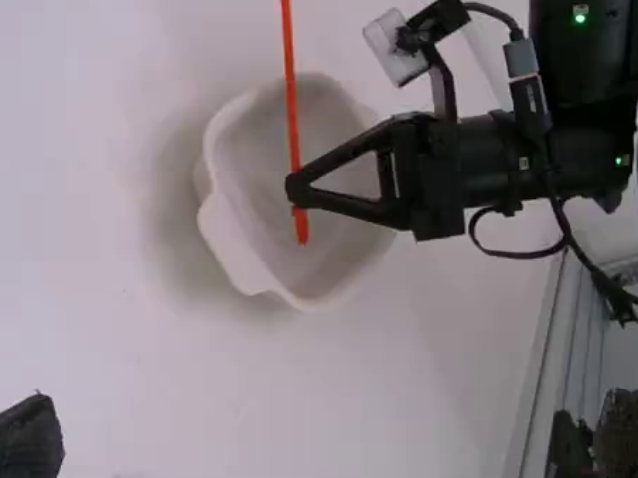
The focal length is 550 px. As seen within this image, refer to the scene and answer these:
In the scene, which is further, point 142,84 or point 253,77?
point 253,77

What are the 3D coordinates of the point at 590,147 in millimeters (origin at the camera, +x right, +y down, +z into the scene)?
(154, -52, 308)

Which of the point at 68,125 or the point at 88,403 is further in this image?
the point at 68,125

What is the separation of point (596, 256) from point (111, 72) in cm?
87.1

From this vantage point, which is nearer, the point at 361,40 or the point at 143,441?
the point at 143,441

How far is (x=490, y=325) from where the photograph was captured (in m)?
0.607

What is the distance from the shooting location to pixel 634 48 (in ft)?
0.906

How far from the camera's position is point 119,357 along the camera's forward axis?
27.8 cm

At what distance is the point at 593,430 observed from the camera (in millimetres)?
644

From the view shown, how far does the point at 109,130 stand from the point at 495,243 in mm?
513

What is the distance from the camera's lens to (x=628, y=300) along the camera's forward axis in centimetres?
86.9

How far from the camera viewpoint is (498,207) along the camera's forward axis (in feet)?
1.089

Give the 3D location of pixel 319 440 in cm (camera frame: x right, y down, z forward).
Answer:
(0.0, 13.0, 36.1)

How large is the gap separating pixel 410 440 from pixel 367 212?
0.203m

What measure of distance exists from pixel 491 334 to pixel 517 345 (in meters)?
0.066

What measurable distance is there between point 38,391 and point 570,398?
0.576 meters

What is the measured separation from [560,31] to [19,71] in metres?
0.283

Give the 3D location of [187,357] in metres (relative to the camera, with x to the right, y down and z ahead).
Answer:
(-0.072, 0.065, 0.308)

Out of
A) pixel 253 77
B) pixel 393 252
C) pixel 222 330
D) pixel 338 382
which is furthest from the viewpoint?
pixel 393 252

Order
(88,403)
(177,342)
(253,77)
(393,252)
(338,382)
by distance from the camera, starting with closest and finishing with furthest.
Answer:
1. (88,403)
2. (177,342)
3. (338,382)
4. (253,77)
5. (393,252)

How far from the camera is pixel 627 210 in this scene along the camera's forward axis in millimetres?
889

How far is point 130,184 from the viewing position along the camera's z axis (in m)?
0.314

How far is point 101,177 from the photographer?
301mm
